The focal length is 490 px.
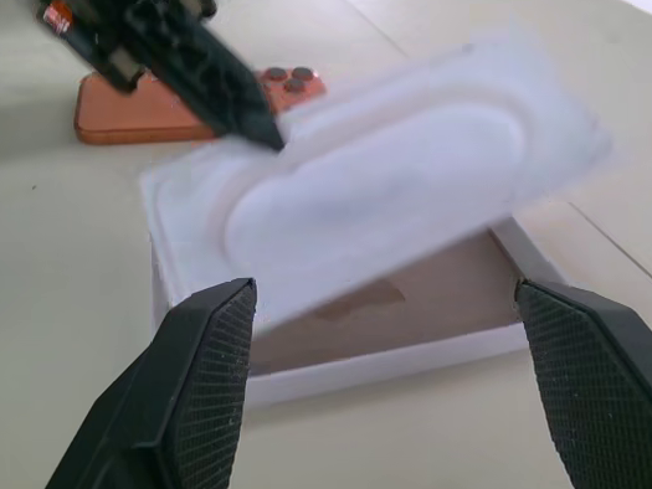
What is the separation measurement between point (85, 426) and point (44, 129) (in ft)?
1.022

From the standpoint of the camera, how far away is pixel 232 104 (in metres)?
0.190

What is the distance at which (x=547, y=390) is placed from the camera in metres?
0.085

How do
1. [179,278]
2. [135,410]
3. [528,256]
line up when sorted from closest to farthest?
[135,410] → [179,278] → [528,256]

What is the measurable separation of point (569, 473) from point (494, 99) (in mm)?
155

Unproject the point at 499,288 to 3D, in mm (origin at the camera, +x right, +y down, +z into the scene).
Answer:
(85, 22, 237)

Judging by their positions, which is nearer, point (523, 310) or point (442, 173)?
point (523, 310)

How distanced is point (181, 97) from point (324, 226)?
76 mm

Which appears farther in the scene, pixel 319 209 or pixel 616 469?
pixel 319 209

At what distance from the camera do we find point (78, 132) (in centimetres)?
30.2

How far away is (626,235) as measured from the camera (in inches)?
11.07

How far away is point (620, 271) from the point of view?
10.20 inches

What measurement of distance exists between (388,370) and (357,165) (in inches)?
3.26

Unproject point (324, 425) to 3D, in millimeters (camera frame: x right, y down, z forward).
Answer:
(0, 66, 177)

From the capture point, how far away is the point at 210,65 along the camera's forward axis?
0.616ft

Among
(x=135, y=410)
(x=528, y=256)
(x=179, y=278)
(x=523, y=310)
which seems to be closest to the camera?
(x=135, y=410)

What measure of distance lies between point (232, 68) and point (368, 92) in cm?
5.5

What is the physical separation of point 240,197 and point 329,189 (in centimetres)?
3.5

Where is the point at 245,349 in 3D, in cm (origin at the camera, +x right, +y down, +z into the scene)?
(-1.5, 2.0, 9.3)

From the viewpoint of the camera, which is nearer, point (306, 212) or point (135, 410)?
point (135, 410)

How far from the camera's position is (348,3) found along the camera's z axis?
0.533m

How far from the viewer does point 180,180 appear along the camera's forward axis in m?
0.194

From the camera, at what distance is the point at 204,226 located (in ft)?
0.615
